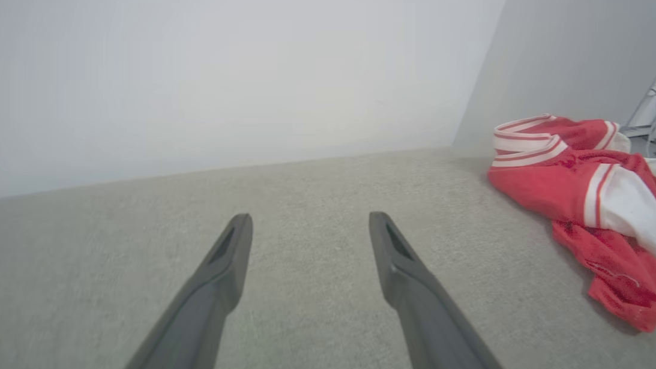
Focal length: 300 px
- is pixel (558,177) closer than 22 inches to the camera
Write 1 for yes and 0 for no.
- 1
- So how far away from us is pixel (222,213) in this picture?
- I'd say 29.0 centimeters.
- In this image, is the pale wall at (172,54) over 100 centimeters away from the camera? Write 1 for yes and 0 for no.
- 0
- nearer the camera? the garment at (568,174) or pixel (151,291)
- Pixel (151,291), by the look of it.
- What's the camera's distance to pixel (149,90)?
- About 42.9 centimeters from the camera.
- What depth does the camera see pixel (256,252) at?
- Pixel (256,252) sits about 25.2 centimeters away.
